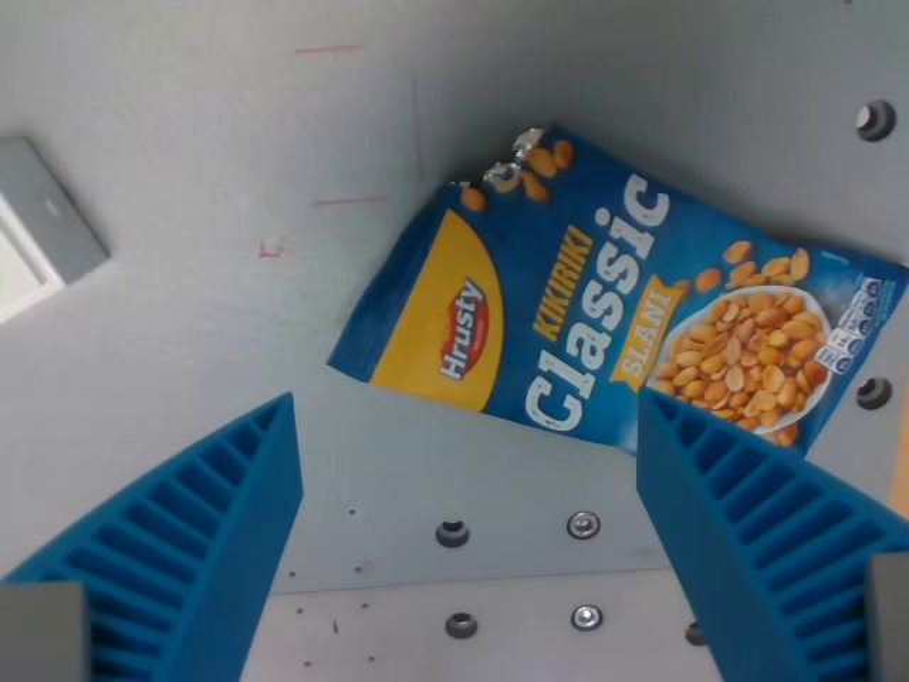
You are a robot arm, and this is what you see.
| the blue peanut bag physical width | 0.123 m |
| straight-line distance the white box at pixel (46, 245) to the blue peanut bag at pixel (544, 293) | 0.211 m |
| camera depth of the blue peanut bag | 0.378 m |
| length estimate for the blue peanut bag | 0.216 m |
